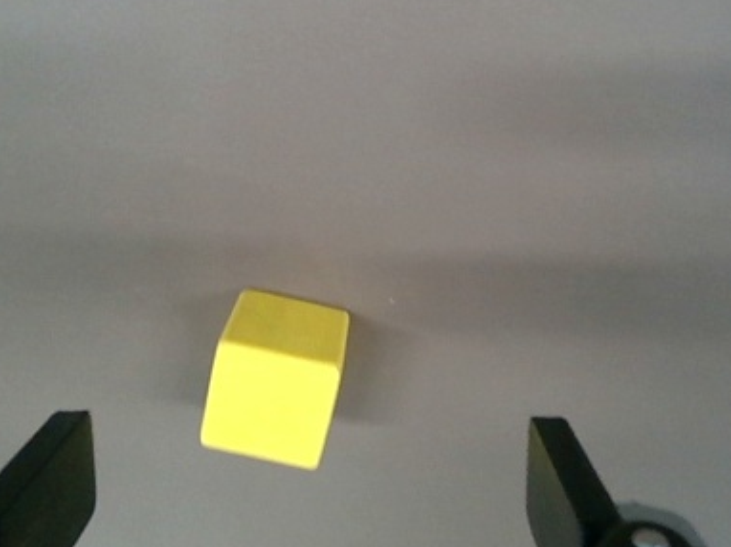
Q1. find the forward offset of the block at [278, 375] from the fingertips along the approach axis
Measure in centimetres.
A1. roughly 12.2cm

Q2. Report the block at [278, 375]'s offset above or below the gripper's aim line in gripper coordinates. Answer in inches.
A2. 1.5in down

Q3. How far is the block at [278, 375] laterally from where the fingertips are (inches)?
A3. 0.9in to the left

